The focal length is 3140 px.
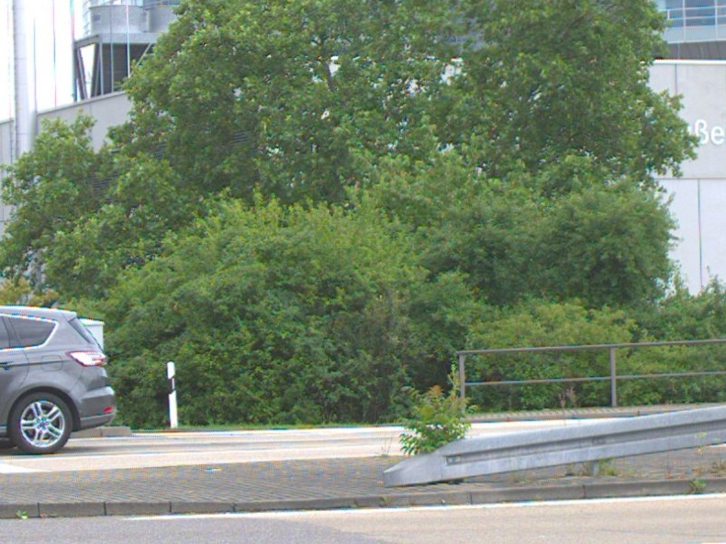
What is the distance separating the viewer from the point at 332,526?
22351 mm

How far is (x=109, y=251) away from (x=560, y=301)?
91.3 feet

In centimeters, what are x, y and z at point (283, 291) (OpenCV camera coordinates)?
(-129, 31, 5114)

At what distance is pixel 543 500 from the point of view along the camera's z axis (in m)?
24.7

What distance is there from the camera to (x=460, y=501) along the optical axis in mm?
24515

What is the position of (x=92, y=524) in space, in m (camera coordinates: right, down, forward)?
(-1.97, 1.83, 22.81)

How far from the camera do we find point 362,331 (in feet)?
168

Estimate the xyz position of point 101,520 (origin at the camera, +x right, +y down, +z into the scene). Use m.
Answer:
(-1.93, 1.82, 23.06)

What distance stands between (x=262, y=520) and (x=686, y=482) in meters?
4.10

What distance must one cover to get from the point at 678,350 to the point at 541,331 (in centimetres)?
242

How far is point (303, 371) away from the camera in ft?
167

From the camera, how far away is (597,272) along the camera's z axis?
176 feet

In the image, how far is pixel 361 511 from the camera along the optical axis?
78.3 ft

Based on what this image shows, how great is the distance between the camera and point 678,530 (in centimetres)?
2175

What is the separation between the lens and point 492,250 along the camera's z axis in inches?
2112

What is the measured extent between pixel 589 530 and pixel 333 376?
29191mm

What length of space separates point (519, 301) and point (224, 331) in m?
5.78
